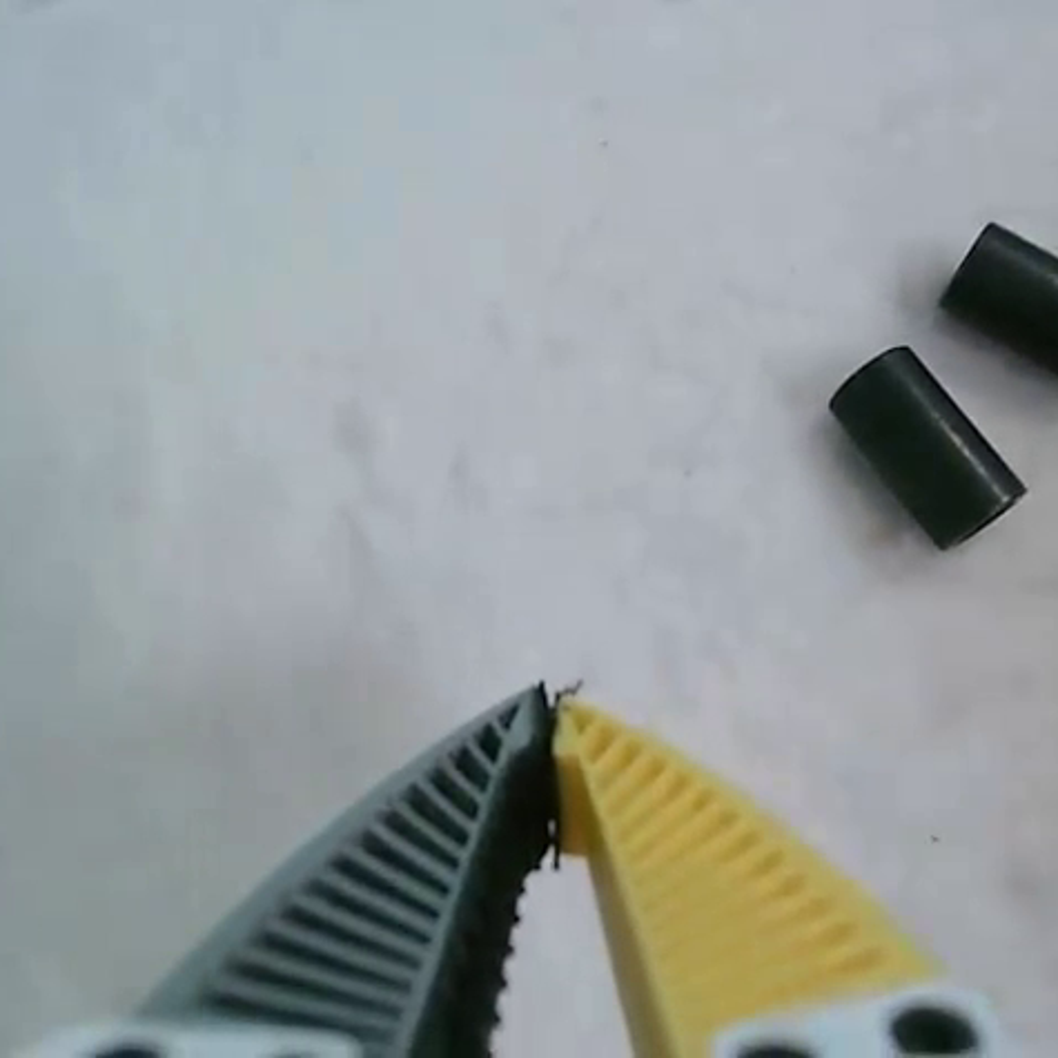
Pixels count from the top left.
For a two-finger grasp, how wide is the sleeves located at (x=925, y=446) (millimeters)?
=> 18 mm or so.
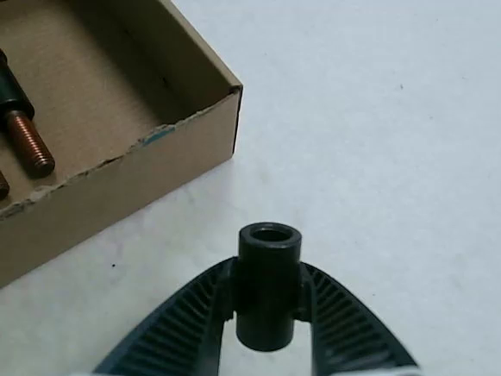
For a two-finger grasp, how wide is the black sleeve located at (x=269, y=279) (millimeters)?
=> 21 mm or so.
